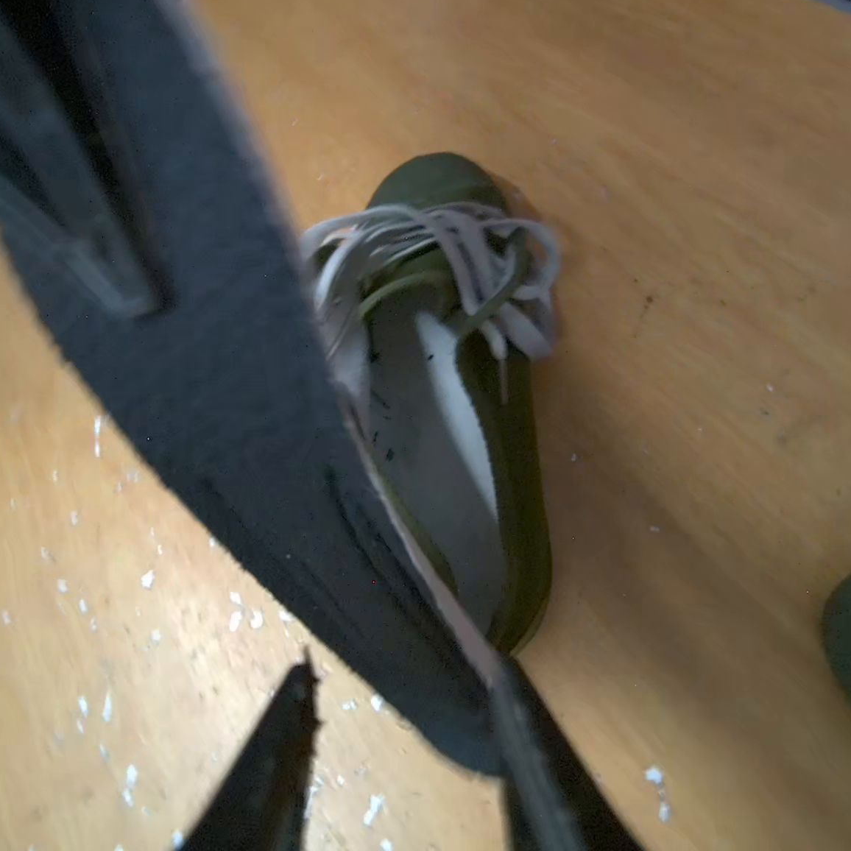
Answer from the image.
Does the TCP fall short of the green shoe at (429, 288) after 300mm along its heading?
No.

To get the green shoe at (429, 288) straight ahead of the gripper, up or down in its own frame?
The gripper should go up.

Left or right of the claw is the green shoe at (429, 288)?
The answer is right.

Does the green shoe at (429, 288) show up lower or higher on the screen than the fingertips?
The green shoe at (429, 288) is higher in the image.

